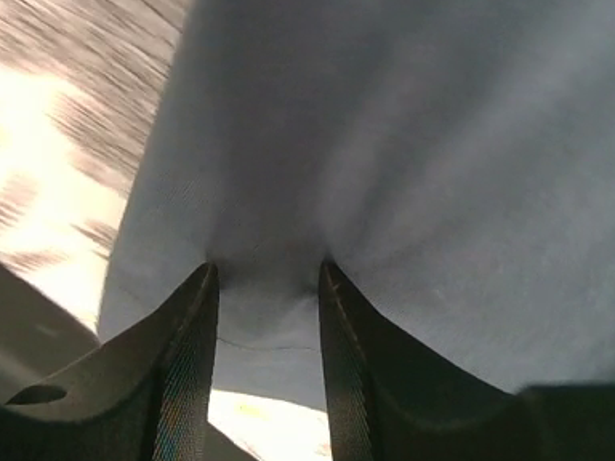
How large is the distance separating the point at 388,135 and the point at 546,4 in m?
0.04

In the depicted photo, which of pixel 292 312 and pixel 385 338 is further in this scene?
pixel 292 312

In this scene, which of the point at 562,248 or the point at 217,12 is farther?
the point at 562,248

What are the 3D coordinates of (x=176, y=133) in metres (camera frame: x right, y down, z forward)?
(-0.027, -0.020, 0.128)

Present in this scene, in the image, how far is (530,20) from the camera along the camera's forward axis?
10.5cm

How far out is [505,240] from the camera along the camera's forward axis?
13.9 centimetres

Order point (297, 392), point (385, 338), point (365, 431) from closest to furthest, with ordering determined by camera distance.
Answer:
1. point (365, 431)
2. point (385, 338)
3. point (297, 392)

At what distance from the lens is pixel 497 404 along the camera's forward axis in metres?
0.07

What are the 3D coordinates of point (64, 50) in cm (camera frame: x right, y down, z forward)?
(-4.6, -3.4, 11.6)

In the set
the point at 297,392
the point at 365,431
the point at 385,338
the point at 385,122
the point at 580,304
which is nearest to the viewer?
the point at 365,431

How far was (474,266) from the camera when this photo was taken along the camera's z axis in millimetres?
146

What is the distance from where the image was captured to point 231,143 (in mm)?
130

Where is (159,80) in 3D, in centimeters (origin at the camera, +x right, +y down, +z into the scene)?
(-2.8, -2.9, 11.8)

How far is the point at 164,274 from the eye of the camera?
16.6cm

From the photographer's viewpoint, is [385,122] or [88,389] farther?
[385,122]

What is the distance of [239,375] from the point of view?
19.7 centimetres

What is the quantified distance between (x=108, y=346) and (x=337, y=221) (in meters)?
0.06

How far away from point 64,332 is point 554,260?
14.6 cm

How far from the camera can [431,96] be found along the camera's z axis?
4.66 inches

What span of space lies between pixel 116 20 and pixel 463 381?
3.26 inches

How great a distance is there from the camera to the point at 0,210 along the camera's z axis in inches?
6.18
